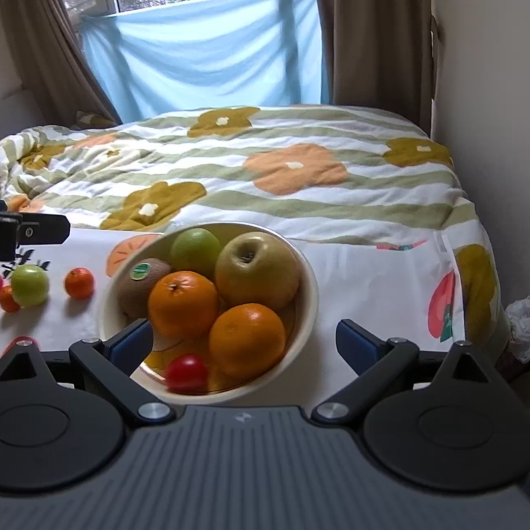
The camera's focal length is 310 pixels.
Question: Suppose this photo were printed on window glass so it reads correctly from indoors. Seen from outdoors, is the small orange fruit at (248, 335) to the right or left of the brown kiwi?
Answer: left

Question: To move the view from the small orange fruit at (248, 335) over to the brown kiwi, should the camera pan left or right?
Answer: left

